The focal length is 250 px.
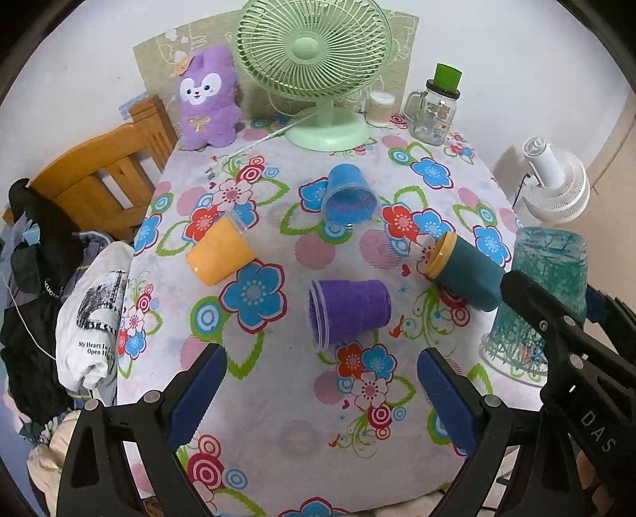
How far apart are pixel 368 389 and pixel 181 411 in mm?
220

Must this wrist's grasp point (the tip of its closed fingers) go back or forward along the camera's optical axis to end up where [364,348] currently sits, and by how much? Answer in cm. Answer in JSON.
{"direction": "forward", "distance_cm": 13.5}

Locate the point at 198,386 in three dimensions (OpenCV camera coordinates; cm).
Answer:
(-4.8, 4.3, 8.2)

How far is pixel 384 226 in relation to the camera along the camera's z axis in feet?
1.107

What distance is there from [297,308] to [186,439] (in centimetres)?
22.3

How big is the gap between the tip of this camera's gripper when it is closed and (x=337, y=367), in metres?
0.143

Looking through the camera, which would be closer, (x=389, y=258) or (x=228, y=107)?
(x=389, y=258)

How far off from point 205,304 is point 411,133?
1.714 ft

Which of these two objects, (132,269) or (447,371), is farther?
(132,269)

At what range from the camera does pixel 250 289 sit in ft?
0.968

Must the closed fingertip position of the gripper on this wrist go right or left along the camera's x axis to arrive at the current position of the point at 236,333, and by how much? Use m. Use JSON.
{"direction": "left", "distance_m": 0.098}

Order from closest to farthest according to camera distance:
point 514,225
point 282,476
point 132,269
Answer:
point 282,476
point 132,269
point 514,225

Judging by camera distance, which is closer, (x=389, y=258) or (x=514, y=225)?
(x=389, y=258)

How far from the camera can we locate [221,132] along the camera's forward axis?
39.7 cm

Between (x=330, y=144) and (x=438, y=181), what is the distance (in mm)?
212

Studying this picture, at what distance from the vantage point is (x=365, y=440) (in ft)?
0.723

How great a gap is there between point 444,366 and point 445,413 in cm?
2.1

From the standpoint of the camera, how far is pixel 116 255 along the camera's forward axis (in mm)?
471

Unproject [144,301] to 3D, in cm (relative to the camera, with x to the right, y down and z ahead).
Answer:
(-25.1, 3.5, 28.3)

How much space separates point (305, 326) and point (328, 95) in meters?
0.338

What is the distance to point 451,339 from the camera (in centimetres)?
26.8

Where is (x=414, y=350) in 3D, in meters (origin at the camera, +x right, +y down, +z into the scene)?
(0.111, 0.086, 0.263)

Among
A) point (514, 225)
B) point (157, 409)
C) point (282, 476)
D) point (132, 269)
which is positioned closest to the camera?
point (157, 409)

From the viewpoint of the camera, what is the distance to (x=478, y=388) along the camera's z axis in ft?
0.782

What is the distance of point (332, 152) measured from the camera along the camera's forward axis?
1.351 feet

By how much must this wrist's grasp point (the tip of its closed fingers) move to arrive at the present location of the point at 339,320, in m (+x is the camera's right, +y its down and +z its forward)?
(0.017, 0.004, 0.084)

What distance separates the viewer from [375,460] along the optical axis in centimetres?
20.9
